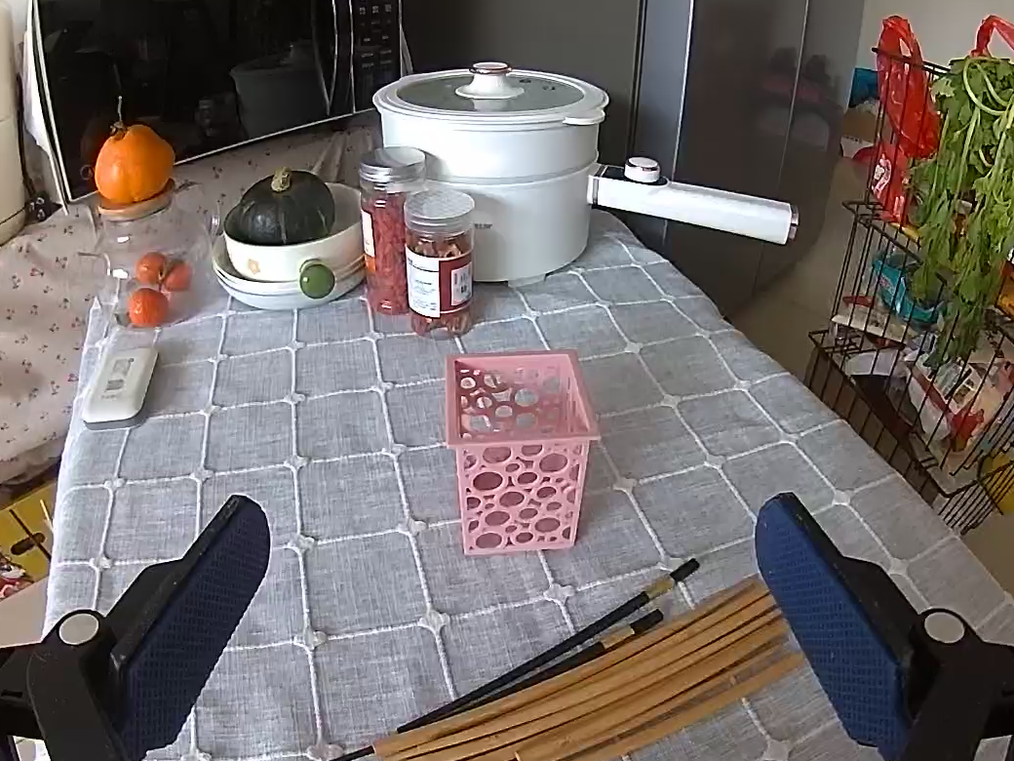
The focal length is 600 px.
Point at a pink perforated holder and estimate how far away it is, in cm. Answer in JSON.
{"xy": [545, 436], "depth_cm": 29.8}
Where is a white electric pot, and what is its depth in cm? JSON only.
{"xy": [513, 137], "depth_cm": 50.1}
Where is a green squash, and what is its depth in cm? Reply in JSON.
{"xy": [291, 207], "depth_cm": 53.3}
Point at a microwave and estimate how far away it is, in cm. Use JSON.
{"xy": [242, 35], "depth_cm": 56.4}
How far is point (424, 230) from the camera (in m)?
0.47
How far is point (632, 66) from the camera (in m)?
0.69
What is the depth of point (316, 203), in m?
0.55
